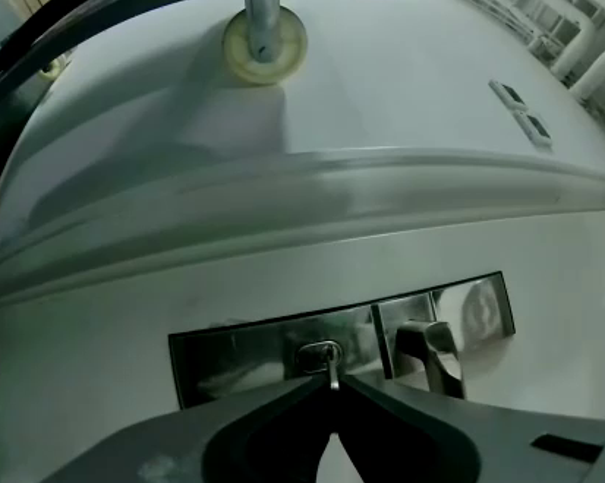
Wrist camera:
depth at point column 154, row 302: 176 mm
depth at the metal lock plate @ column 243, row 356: 152 mm
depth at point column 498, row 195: 223 mm
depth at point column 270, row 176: 229 mm
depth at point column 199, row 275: 184 mm
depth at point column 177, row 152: 261 mm
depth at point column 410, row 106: 302 mm
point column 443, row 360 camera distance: 106 mm
